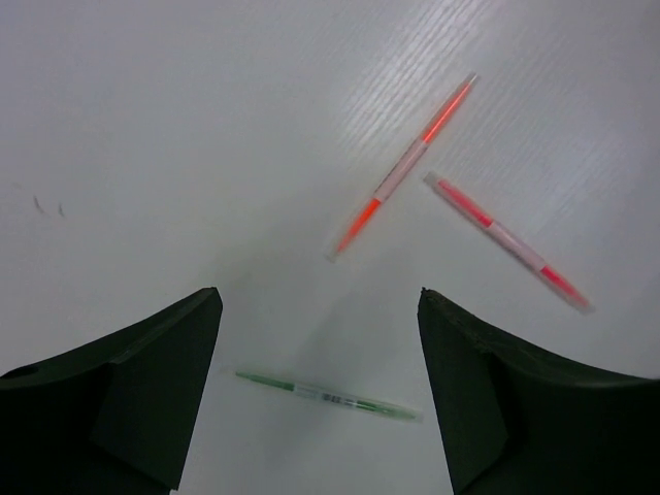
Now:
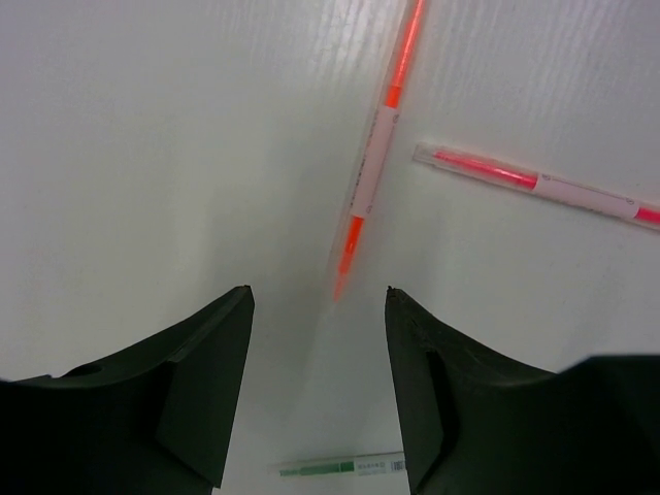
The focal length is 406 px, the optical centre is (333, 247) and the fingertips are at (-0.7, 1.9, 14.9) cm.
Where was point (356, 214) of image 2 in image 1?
[377, 198]
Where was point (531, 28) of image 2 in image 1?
[519, 134]
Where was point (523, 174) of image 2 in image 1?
[485, 215]
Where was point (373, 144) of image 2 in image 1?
[405, 159]
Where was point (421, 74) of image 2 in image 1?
[449, 131]
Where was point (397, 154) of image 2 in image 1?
[416, 172]
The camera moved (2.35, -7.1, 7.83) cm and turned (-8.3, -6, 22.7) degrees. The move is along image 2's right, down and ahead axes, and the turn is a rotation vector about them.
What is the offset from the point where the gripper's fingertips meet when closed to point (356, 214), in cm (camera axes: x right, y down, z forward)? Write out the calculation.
Same point in image 1: (377, 198)
Lens distortion: small
Without the rotation = (377, 198) rotated by (8.3, 6, -22.7) degrees = (386, 115)
Shift in y = 115 - 214 = -99 px
Pixels from centre = 115 - 247 = -132 px
Depth = (focal length × move down - pixels from centre × move ahead) / shift = (406 × (-7.1) - (-132) × 7.83) / (-99) = (-2882.6 - (-1033.56)) / (-99) = -1849.04 / (-99) = 18.7 cm
Right of the camera = (x - centre x) × depth / focal length = (356 - 333) × 18.7 / 406 = 1.1 cm
Down from the camera = (y - centre y) × depth / focal length = (214 - 247) × 18.7 / 406 = -1.5 cm
From the fingertips = (right, down, depth) - fingertips = (1.1, -1.5, 18.7) - (-0.7, 1.9, 14.9) = (1.8, -3.4, 3.8) cm
Is that point where the fingertips would close? no
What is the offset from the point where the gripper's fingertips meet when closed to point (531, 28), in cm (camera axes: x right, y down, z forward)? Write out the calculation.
Same point in image 1: (519, 134)
Lens distortion: small
Without the rotation = (519, 134) rotated by (8.3, 6, -22.7) degrees = (508, -20)
Shift in y = -20 - 28 = -48 px
Pixels from centre = -20 - 247 = -267 px
Depth = (focal length × move down - pixels from centre × move ahead) / shift = (406 × (-7.1) - (-267) × 7.83) / (-48) = (-2882.6 - (-2090.61)) / (-48) = -791.99 / (-48) = 16.5 cm
Right of the camera ≈ 8.2 cm
Down from the camera ≈ -9.0 cm
From the fingertips = (right, down, depth) - fingertips = (8.2, -9.0, 16.5) - (-0.7, 1.9, 14.9) = (8.9, -10.9, 1.6) cm
Is that point where the fingertips would close? no
